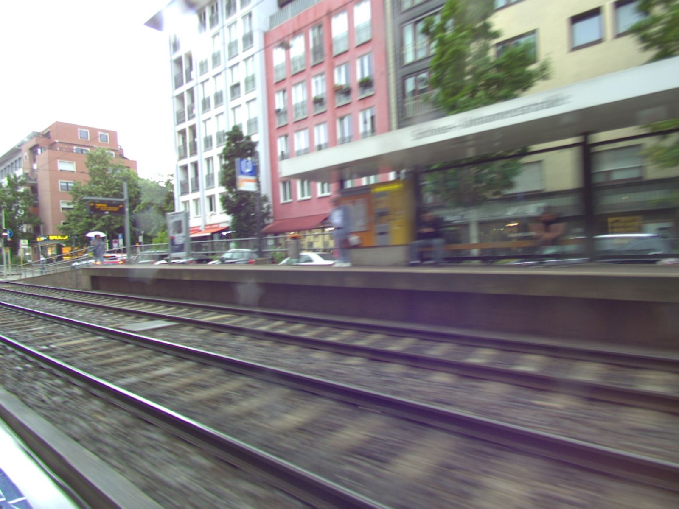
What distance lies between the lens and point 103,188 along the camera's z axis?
49.4m

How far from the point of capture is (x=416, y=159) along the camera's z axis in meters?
10.3

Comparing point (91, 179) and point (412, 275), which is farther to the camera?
point (91, 179)

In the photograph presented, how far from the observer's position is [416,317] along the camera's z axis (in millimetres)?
8731

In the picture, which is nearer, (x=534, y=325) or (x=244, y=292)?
(x=534, y=325)

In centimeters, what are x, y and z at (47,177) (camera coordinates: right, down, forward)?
(-4041, -1036, 5668)

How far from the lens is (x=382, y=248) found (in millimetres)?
10848

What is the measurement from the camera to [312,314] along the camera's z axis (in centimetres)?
873

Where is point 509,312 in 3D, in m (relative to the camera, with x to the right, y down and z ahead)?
(3.01, 1.00, 7.68)

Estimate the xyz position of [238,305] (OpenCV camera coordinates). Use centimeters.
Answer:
(-287, 140, 1185)

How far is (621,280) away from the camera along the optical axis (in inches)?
238

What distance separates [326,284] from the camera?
33.9ft

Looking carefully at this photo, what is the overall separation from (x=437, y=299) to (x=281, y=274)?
3847 mm

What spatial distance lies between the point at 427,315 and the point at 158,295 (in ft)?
34.9

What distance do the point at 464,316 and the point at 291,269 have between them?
407 cm

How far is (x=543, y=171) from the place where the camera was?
60.2 ft

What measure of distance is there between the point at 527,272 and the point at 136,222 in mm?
61422

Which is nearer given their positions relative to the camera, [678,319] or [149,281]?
[678,319]

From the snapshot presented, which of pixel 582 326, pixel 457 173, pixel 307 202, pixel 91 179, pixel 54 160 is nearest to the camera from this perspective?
pixel 582 326

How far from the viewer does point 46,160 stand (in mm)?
56505

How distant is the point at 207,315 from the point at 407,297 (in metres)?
4.65

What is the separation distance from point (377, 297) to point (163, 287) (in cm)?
947

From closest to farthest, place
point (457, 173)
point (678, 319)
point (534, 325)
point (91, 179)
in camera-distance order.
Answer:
1. point (678, 319)
2. point (534, 325)
3. point (457, 173)
4. point (91, 179)
